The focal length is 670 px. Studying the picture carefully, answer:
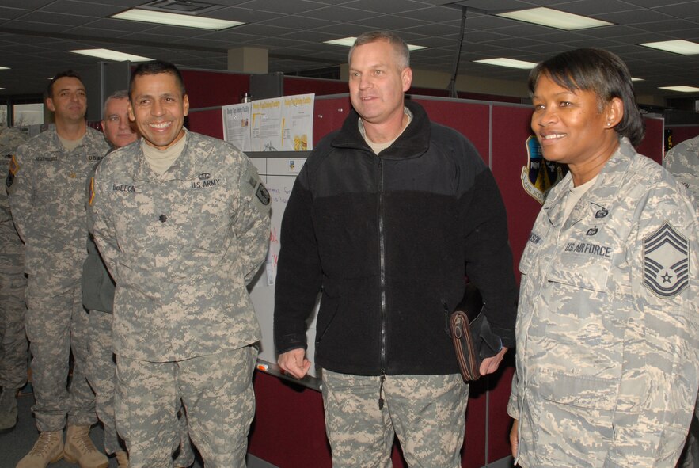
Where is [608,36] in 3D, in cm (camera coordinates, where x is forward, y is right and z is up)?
(923, 356, 271)

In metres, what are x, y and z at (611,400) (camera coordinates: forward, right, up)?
(1.36, 0.53, -0.34)

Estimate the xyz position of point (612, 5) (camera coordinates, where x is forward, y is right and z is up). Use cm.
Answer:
(729, 286, 249)

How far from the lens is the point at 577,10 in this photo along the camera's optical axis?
757 centimetres

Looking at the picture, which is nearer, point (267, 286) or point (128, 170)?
point (128, 170)

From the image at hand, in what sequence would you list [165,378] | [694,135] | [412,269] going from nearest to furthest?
[412,269]
[165,378]
[694,135]

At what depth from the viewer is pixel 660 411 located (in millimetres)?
1294

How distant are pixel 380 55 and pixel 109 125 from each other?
5.25ft

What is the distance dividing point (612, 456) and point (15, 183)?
9.98 ft

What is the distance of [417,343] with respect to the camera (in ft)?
6.24

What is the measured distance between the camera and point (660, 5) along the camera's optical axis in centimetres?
729

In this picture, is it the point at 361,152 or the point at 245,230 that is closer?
the point at 361,152

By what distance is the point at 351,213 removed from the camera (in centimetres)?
193

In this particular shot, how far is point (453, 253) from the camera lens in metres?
1.94

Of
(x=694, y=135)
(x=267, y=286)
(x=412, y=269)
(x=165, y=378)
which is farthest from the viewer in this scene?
(x=694, y=135)

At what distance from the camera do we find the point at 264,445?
303cm

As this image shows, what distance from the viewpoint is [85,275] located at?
284cm

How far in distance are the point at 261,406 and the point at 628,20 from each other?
7.19 meters

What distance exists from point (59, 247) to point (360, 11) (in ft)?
17.6

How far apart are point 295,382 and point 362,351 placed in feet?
3.18

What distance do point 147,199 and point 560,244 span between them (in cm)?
136

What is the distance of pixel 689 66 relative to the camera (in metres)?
12.3

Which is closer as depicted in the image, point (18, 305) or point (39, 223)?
point (39, 223)
